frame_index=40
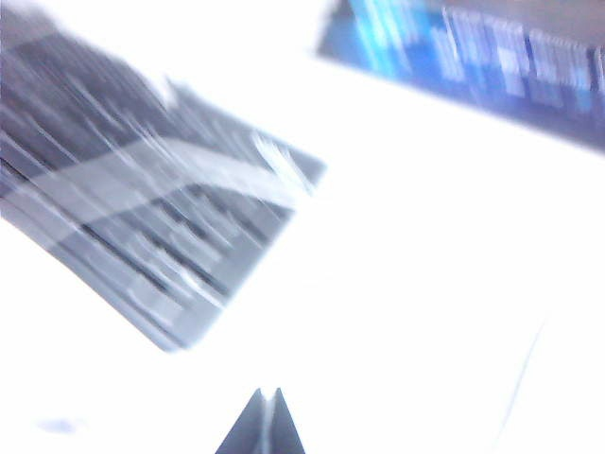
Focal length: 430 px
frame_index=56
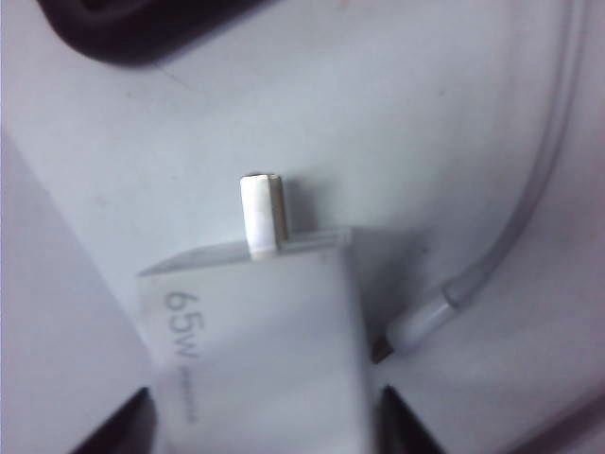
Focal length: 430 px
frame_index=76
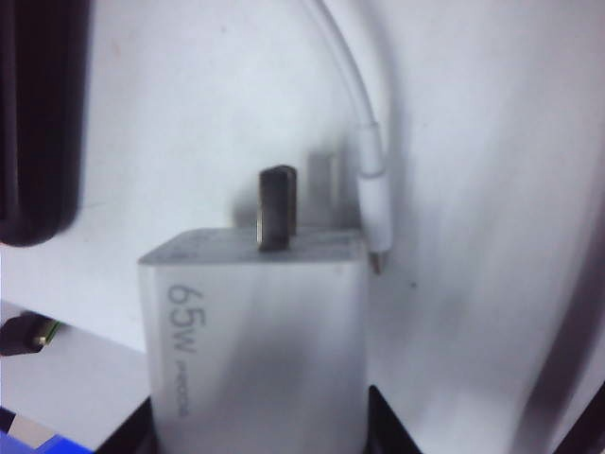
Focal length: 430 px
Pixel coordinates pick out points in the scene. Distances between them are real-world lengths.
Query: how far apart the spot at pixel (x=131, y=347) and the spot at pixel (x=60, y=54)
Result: approx 9.2 centimeters
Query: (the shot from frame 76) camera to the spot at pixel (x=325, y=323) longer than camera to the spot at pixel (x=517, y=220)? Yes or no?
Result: No.
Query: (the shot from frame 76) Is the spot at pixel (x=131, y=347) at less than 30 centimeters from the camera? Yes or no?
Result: Yes.
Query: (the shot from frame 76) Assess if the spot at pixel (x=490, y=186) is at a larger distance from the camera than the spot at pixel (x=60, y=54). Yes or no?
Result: No.
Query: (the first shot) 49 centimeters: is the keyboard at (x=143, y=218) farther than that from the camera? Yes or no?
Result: No.
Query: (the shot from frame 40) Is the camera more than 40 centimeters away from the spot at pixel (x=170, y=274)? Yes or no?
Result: No.
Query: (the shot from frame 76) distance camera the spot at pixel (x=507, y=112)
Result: Looks like 8.9 centimeters.
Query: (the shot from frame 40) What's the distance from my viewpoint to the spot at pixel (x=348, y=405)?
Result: Roughly 21.8 centimeters.
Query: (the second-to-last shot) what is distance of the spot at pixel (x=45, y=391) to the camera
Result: Around 12.7 centimeters.
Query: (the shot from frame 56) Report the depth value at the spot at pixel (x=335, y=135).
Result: Around 11.1 centimeters.
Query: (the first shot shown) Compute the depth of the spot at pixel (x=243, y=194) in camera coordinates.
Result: Approximately 26.1 centimeters.
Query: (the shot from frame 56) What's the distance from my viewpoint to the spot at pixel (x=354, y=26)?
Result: Looks like 10.8 centimeters.
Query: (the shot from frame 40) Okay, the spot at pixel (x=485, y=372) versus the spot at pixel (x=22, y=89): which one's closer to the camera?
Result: That would be the spot at pixel (x=485, y=372).
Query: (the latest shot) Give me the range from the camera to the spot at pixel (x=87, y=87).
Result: It's about 11.7 centimeters away.
